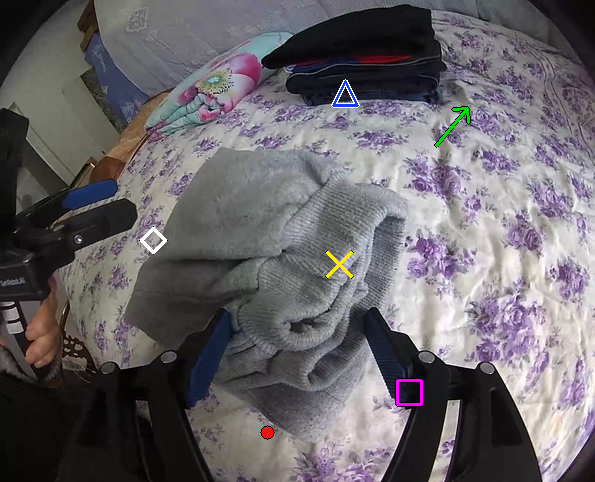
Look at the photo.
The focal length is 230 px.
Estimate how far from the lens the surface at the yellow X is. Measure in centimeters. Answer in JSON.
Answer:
{"result_cm": 10.2}
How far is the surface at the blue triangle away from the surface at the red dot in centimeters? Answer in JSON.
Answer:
{"result_cm": 44.3}
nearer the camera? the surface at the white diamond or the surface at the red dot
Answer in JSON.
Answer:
{"result": "surface at the red dot"}
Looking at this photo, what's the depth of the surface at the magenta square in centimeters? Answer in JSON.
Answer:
{"result_cm": 6.1}
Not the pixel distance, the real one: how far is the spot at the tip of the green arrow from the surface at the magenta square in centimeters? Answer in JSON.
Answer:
{"result_cm": 37.7}
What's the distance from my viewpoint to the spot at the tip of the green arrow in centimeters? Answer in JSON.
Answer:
{"result_cm": 22.0}
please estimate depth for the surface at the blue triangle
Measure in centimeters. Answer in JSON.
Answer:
{"result_cm": 30.6}
